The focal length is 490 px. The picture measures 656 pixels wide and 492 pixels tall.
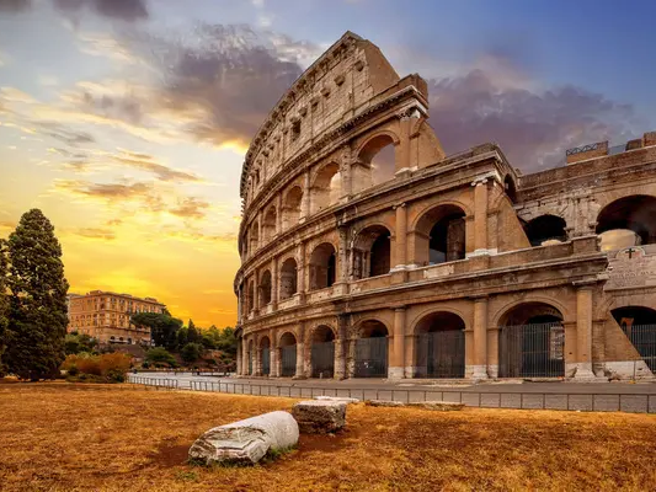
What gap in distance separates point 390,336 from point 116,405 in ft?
39.1

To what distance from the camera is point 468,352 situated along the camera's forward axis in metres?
19.3

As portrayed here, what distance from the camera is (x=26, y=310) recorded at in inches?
957

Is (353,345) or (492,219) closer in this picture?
(492,219)

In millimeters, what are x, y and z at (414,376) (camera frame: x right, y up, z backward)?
(3614, -5502, -20796)

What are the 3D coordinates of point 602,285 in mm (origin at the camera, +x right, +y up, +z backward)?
(9365, -1363, -17057)

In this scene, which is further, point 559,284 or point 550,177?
point 550,177

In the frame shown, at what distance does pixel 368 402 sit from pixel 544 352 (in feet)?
28.2

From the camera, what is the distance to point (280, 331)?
1134 inches

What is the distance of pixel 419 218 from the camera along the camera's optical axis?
2174cm

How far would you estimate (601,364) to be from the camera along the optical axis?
16.9 meters

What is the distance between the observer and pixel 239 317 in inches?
1613

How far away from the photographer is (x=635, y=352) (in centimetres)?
1666

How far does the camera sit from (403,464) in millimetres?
6953

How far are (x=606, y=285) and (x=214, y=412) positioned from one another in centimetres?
1651

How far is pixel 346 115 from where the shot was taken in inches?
1020

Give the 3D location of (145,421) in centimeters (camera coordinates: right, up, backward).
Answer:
(-387, -373, -1039)

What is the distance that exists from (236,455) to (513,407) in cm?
774

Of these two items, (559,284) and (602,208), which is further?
(602,208)

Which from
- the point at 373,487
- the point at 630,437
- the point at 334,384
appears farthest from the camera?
the point at 334,384

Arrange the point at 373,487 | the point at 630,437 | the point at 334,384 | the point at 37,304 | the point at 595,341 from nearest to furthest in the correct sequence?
the point at 373,487, the point at 630,437, the point at 595,341, the point at 334,384, the point at 37,304

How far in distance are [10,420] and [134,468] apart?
560 centimetres

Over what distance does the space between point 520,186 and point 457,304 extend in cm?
774
